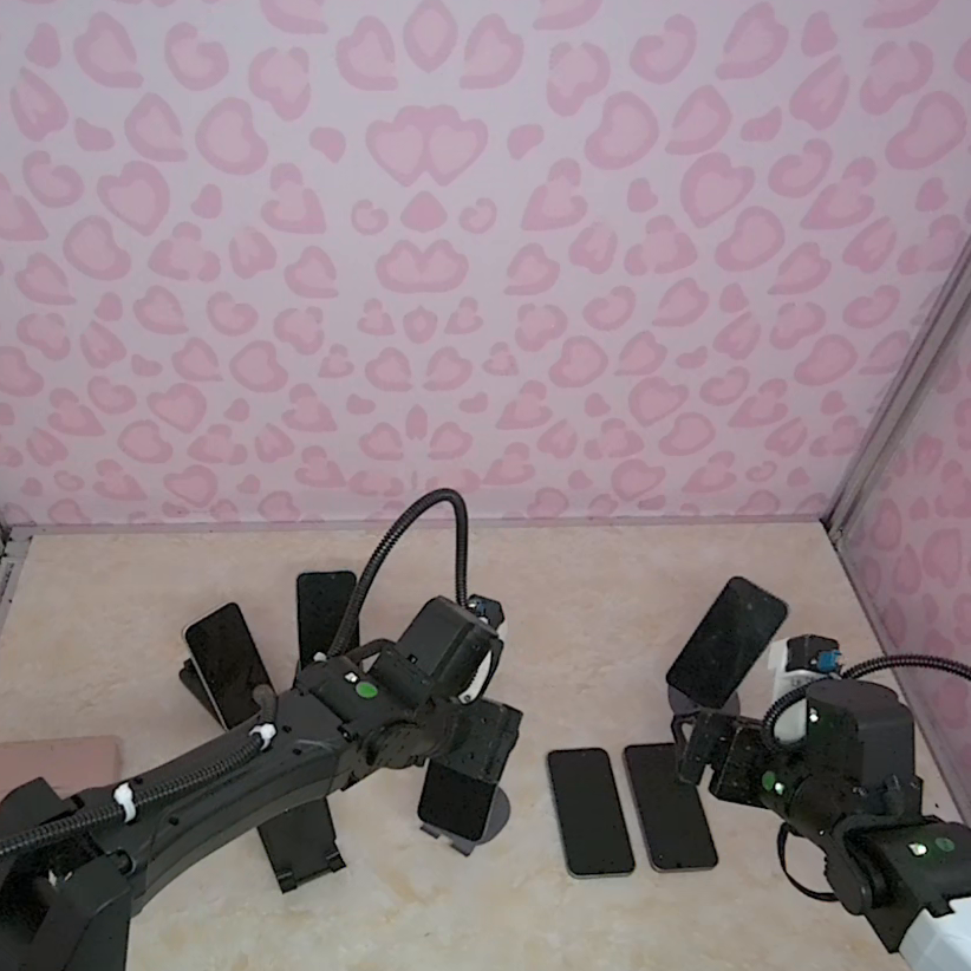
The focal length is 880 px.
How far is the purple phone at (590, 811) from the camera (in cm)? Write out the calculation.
True size ≈ 14.0 cm
Opposite edges: (576, 748), (604, 874)
Size in the image = √((604 - 576)² + (874 - 748)²) = 129 px
Depth = focal length × true size / size in the image = 880 × 14.0 / 129 = 95.5 cm
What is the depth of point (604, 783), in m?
0.974
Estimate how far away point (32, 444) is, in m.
1.152
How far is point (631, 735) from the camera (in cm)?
103.5
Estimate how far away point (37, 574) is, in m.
1.185
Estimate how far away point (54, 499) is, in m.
1.218
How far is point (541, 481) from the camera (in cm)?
121.3
